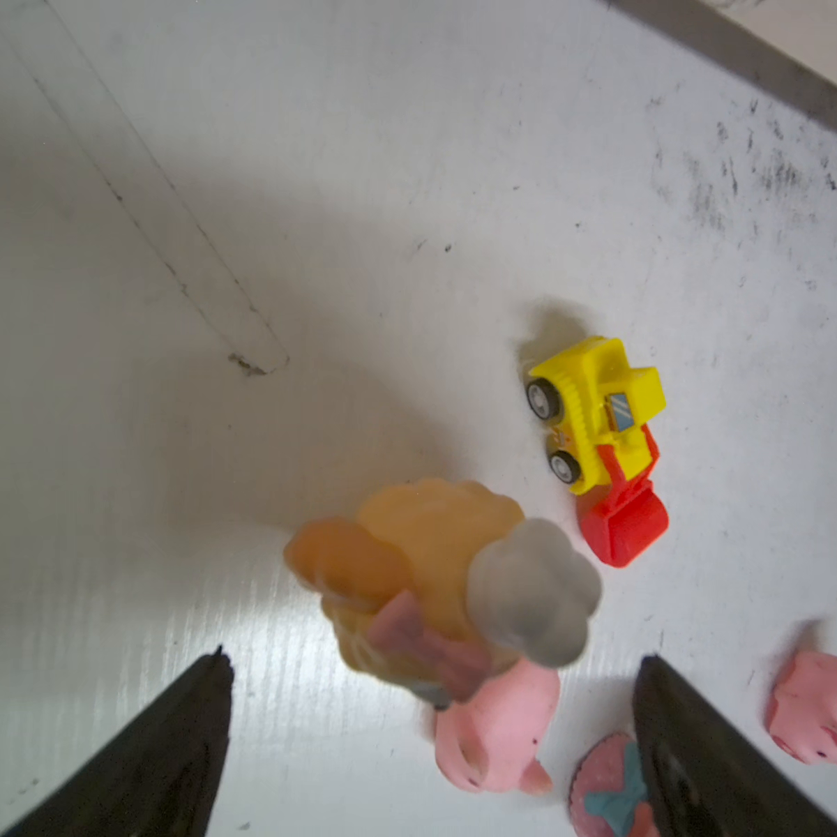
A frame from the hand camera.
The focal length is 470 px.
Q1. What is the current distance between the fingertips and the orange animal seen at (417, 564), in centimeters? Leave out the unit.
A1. 2.6

